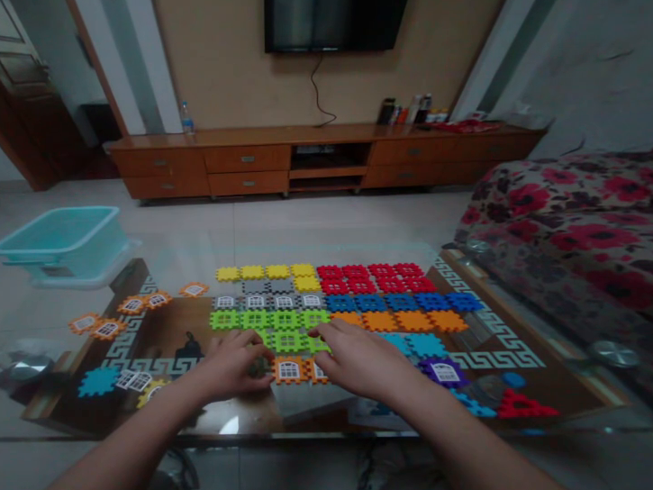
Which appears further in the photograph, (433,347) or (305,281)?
(305,281)

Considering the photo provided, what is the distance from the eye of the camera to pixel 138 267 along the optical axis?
0.720 metres

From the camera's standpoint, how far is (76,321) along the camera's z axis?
41.5cm

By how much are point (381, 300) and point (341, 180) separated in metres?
1.636

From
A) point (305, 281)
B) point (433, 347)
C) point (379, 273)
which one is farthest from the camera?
point (379, 273)

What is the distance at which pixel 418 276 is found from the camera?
669 millimetres

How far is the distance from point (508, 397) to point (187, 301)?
89.6cm

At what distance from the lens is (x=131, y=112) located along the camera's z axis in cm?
161.6

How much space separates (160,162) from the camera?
5.192 feet

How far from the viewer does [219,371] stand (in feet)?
0.986

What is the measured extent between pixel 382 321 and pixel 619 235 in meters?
0.848

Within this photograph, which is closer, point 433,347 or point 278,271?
point 433,347

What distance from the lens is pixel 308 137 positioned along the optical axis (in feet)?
6.645

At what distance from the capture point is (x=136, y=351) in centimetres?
67.3

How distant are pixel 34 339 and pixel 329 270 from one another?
70.9cm

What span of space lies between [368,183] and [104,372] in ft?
6.256

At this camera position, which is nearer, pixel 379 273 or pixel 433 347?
pixel 433 347

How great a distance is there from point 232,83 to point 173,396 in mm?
2155

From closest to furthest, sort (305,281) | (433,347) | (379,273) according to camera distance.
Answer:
(433,347), (305,281), (379,273)

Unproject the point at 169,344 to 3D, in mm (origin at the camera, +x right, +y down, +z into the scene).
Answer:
(-456, 385, 709)

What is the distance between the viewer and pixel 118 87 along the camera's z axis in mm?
1536

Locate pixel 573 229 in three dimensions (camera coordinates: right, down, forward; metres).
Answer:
(0.703, -0.046, 1.019)

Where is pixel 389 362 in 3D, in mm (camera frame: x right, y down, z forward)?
(62, 153, 279)
